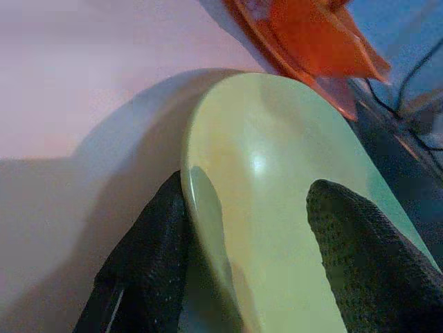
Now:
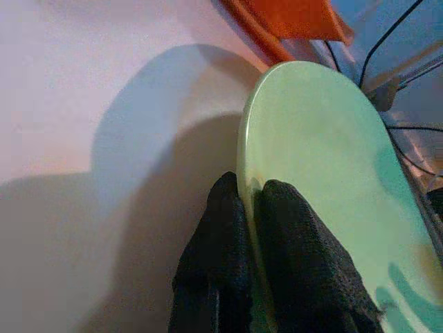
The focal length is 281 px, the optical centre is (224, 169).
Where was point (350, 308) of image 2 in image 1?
on the gripper
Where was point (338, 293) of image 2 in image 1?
on the gripper
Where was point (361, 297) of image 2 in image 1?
on the gripper
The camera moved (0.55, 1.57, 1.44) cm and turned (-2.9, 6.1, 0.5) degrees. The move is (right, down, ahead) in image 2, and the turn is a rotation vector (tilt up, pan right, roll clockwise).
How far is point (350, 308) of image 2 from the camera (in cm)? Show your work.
Same point in image 1: it moves with the camera, so can't triangulate
Depth ≈ 5.5 cm
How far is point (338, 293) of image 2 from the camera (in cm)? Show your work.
Same point in image 1: it moves with the camera, so can't triangulate
Depth ≈ 5.6 cm
